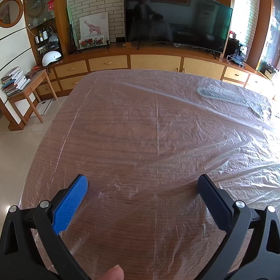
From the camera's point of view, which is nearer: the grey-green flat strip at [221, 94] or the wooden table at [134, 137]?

Going with the wooden table.

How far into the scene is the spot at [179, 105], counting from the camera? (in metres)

Around 0.167 m.

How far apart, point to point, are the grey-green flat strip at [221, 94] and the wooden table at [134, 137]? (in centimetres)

About 17.4 cm.

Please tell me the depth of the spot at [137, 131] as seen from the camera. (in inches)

Somewhere near 5.5 in.

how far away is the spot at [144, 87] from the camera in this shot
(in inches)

About 7.5 in.

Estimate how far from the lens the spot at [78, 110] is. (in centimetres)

16.2 cm.

